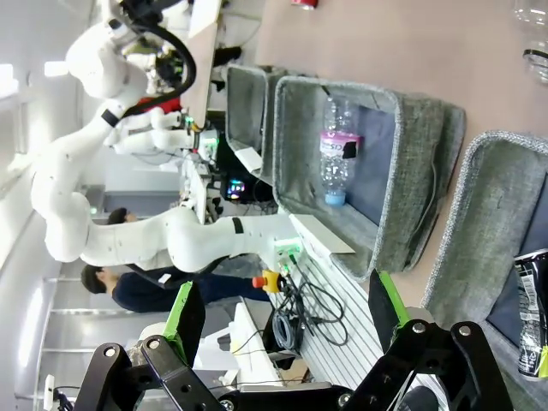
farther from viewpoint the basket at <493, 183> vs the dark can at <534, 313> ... basket
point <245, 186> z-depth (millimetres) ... 2627
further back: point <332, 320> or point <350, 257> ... point <332, 320>
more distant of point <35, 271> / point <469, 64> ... point <35, 271>
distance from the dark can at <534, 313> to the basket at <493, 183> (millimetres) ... 119
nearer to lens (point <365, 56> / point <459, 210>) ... point <459, 210>
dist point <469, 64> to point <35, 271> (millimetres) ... 3681
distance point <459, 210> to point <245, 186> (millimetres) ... 2453
